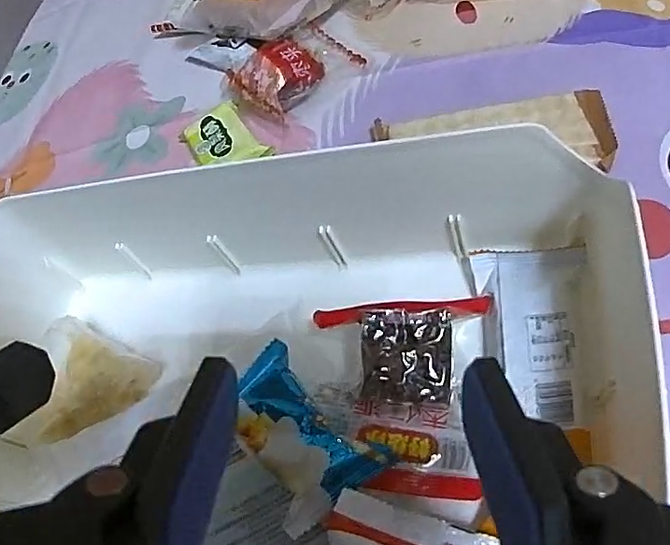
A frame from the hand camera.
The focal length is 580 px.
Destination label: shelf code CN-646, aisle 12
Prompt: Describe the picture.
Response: A gripper is over a white bin of packaged snacks on a colorful patterned cloth, with more packets lying outside the bin.

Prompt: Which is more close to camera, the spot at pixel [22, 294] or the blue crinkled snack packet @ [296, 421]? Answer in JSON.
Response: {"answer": "blue crinkled snack packet @ [296, 421]"}

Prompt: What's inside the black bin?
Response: The bin is white; it holds packaged snacks.

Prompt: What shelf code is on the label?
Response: The shelf code is CN-646.

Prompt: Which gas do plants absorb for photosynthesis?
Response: Carbon dioxide.

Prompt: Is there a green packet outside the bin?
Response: Yes, a small green packet lies outside the bin.

